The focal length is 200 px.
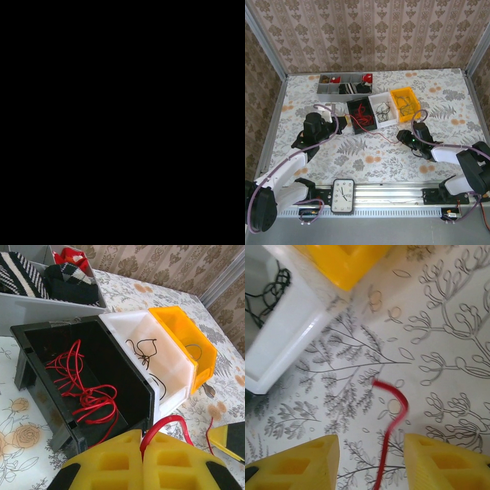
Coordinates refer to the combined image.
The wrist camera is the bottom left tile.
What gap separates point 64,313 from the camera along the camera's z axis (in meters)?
0.290

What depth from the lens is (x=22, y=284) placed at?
0.843ft

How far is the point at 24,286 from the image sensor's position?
0.848 feet

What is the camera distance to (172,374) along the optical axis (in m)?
0.367

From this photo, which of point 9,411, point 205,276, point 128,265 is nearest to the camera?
point 9,411

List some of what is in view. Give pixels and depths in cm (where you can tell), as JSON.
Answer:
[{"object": "black bin", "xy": [122, 367], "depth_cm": 27.8}, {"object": "red cable", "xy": [165, 418]}]

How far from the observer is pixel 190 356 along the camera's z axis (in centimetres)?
34.7

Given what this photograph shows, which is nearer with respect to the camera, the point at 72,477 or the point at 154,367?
the point at 72,477

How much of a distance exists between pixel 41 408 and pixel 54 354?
8.0 centimetres

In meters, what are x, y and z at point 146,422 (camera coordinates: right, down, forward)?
(0.033, 0.075, 0.269)

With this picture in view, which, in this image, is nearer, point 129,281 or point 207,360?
point 207,360

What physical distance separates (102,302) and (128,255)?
0.309 metres

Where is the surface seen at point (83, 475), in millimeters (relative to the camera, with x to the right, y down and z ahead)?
(-12, 32, 60)

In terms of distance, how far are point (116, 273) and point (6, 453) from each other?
529 mm

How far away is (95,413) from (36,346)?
12.1 centimetres

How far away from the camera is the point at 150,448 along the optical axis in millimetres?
72

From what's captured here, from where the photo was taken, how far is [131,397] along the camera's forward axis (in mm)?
282

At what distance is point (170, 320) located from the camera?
459mm
